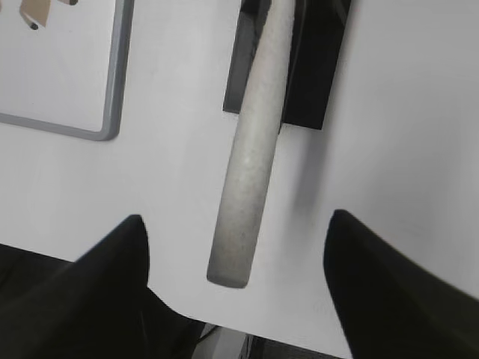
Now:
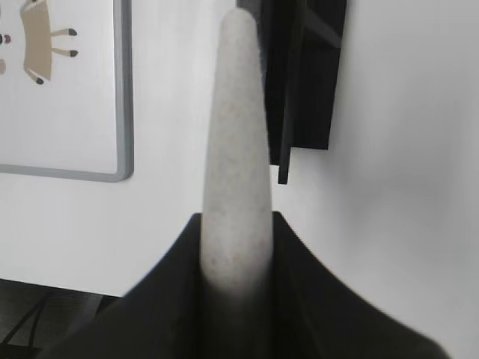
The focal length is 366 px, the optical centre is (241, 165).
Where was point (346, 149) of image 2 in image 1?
[336, 131]
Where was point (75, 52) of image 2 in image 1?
[75, 1]
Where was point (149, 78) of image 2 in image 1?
[147, 37]
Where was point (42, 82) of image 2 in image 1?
[36, 28]
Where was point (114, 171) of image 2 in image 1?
[99, 129]
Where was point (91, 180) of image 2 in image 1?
[73, 136]
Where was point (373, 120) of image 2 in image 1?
[366, 104]
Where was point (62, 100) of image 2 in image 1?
[54, 49]
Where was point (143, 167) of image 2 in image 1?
[129, 129]
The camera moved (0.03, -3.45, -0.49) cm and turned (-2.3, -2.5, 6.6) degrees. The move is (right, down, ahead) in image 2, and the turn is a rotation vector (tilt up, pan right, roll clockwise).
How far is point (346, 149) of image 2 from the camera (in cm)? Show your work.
In image 1: (336, 131)
Lens distortion: small
Corrected for the turn = (336, 131) rotated by (2.3, 2.5, -6.6) degrees = (348, 104)
Parallax in y = 104 − 149 = -45 px
Pixels from centre = 104 − 165 = -61 px
Depth = (focal length × move down − pixels from centre × move ahead) ÷ parallax = (366 × (-3.45) − (-61) × (-0.49)) ÷ (-45) = (-1262.7 − 29.89) ÷ (-45) = -1292.59 ÷ (-45) = 28.7 cm
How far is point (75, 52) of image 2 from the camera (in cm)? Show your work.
In image 1: (75, 1)
Lens distortion: small
Corrected for the turn = (75, 1) rotated by (2.3, 2.5, -6.6) degrees = (73, 6)
Parallax in y = 6 − 52 = -46 px
Pixels from centre = 6 − 165 = -159 px
Depth = (focal length × move down − pixels from centre × move ahead) ÷ parallax = (366 × (-3.45) − (-159) × (-0.49)) ÷ (-46) = (-1262.7 − 77.91) ÷ (-46) = -1340.61 ÷ (-46) = 29.1 cm
